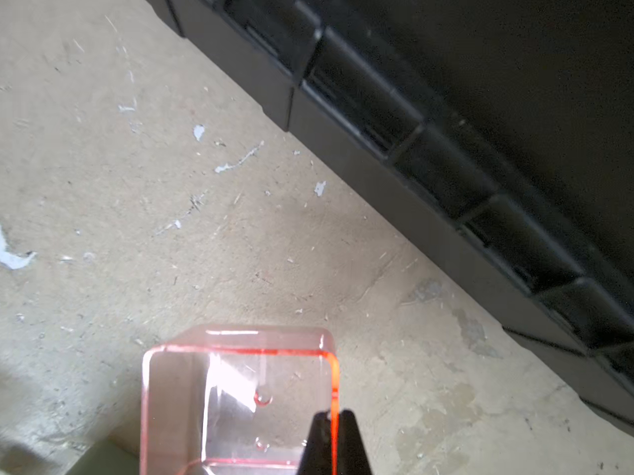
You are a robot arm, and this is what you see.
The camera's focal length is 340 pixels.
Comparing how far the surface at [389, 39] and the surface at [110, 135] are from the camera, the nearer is the surface at [389, 39].
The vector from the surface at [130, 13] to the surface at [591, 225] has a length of 22 cm.
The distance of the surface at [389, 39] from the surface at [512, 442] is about 23 cm.
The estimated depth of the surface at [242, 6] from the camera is 9 cm.
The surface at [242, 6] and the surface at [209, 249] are 12 cm apart.
